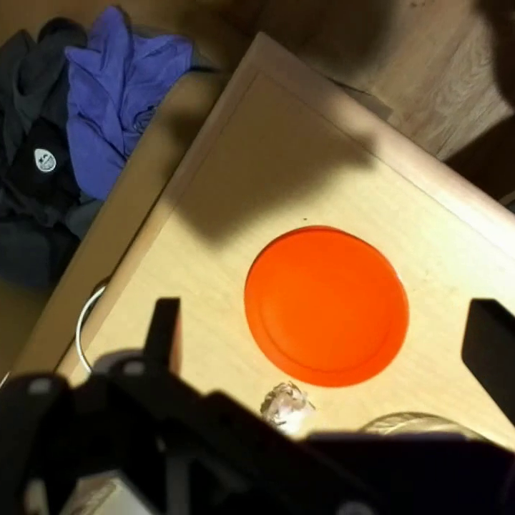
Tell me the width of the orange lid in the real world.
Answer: about 15.3 centimetres
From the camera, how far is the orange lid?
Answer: about 48.7 centimetres
